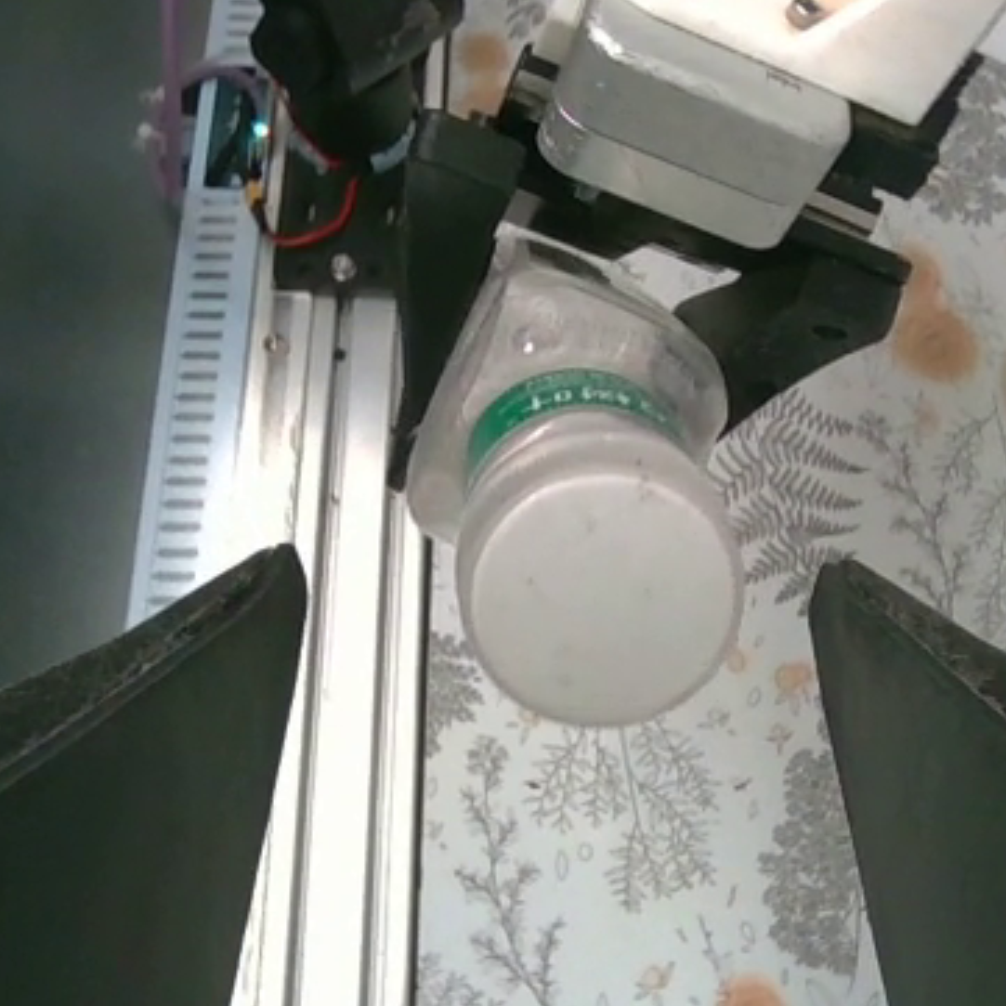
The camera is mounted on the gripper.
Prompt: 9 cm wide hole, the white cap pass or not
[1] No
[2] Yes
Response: 2

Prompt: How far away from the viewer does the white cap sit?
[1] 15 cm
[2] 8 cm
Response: 1

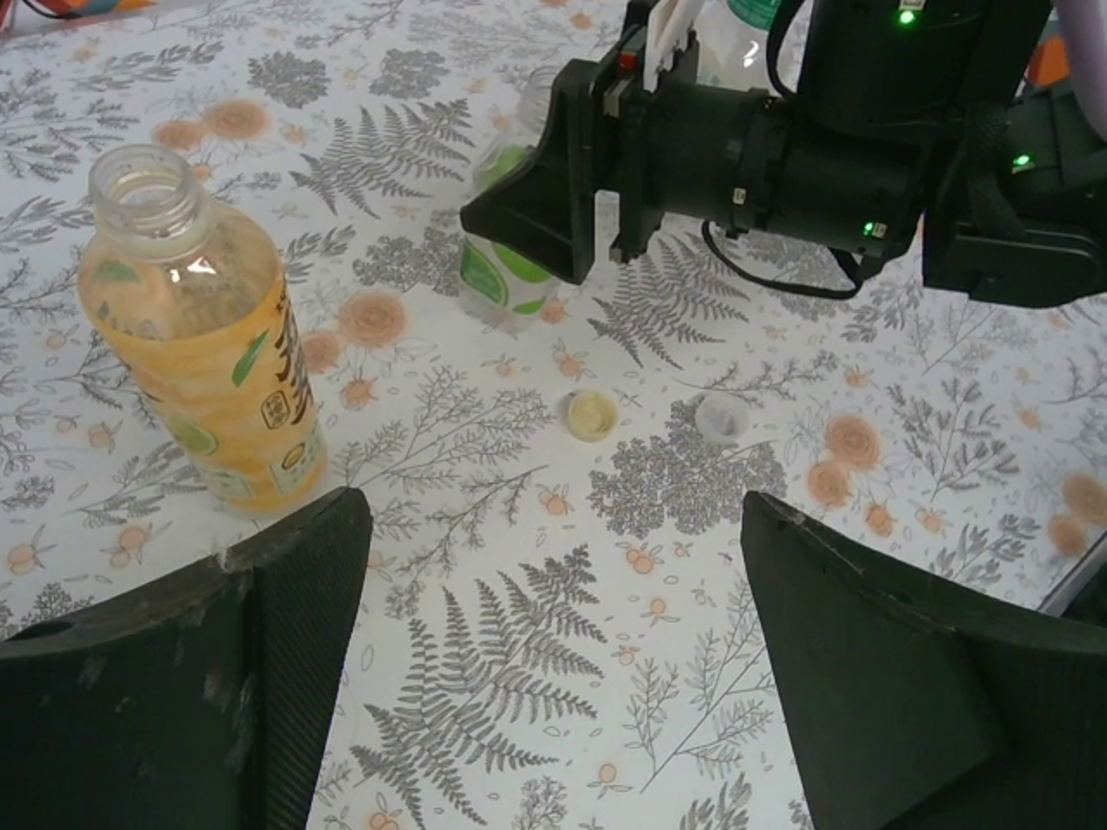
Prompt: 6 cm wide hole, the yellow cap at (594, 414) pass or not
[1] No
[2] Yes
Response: 2

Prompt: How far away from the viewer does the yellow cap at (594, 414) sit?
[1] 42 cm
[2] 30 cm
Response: 1

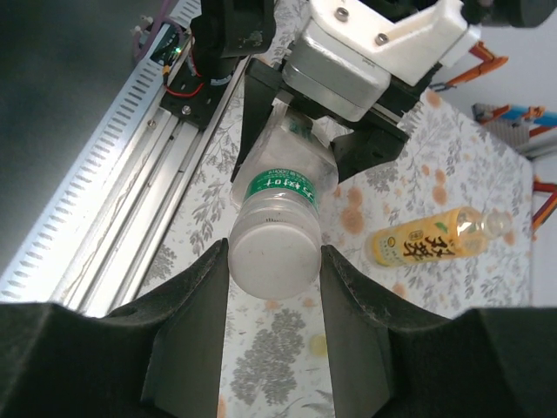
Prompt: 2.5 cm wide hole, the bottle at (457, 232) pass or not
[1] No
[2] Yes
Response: 1

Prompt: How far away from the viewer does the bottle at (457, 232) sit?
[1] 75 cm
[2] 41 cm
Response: 2

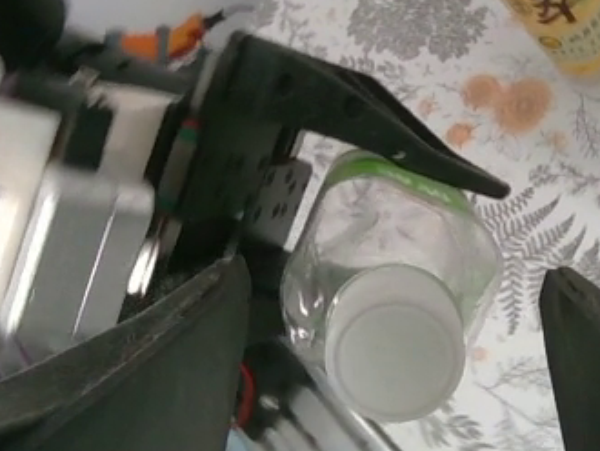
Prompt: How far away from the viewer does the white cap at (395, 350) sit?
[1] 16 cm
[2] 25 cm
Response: 1

